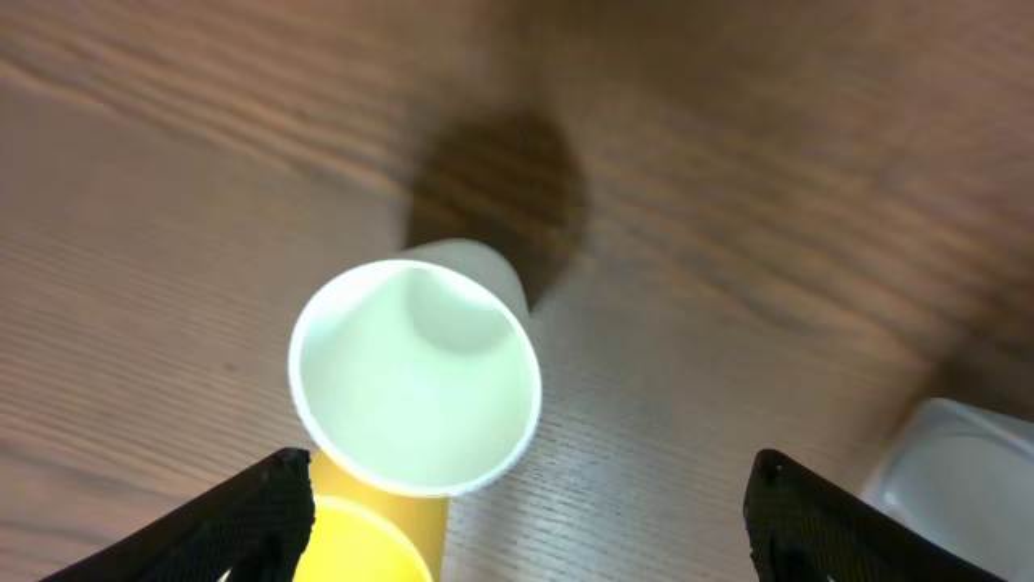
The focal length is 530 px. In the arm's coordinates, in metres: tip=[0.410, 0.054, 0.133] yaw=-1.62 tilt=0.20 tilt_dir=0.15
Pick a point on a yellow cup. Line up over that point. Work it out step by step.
Yellow cup: at (378, 531)
Where the gripper would land: (531, 283)
Offset right in the picture ≈ -0.048 m
Offset up in the picture ≈ -0.064 m
Picture right, in the arm's axes = (cos(yaw), sin(yaw)) = (cos(-1.62), sin(-1.62)) = (-0.049, -0.999)
Picture up, in the arm's axes = (-sin(yaw), cos(yaw)) = (0.999, -0.049)
Move = offset right × picture right + offset up × picture up = -0.048 × (-0.049, -0.999) + (-0.064) × (0.999, -0.049) = (-0.062, 0.051) m
New position = tip + move = (0.410, 0.054) + (-0.062, 0.051) = (0.348, 0.105) m
Length of the move = √((-0.062)² + 0.051²) = 0.080 m
Lined up to begin with (within 0.02 m)? 0.080 ≥ 0.02, so no
